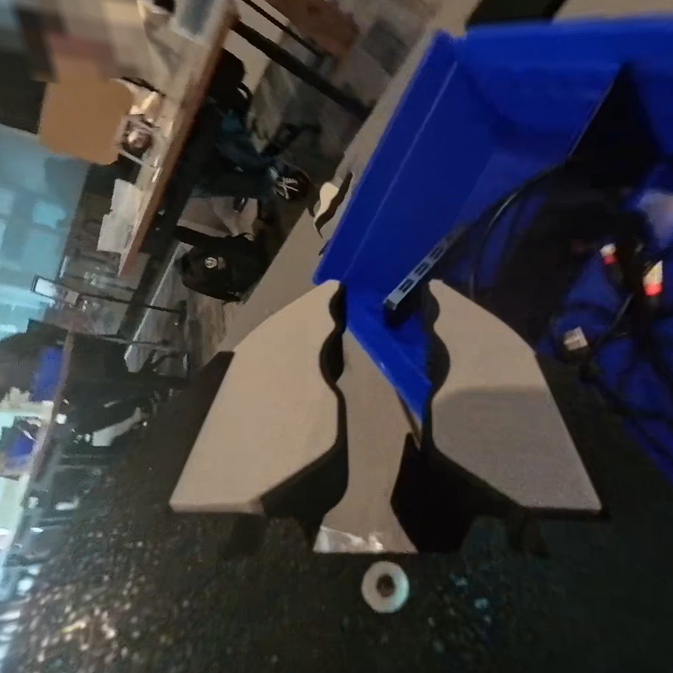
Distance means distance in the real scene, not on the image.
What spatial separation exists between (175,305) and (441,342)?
420.2cm

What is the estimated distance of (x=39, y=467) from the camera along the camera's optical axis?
295.0cm

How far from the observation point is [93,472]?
383.4cm

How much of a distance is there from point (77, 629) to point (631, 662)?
0.214 ft

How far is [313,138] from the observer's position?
2289 millimetres

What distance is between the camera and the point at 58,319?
4.381 meters

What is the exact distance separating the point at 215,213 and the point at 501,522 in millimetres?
2765

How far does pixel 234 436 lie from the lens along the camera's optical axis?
0.255 ft

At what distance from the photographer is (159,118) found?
180.2 cm

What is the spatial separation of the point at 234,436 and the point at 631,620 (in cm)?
6.5

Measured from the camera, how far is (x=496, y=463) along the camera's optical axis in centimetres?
6.8

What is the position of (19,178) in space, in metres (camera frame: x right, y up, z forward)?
(-2.704, 1.392, 3.692)

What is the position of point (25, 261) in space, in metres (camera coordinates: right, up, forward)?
(-3.060, 0.781, 4.308)

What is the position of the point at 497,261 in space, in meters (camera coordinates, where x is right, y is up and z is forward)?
(0.105, 0.049, 0.239)

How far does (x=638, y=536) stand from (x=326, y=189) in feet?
1.661

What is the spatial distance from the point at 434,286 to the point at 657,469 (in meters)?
0.070

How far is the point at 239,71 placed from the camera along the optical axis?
1395mm

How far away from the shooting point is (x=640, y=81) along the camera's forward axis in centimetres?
17.5
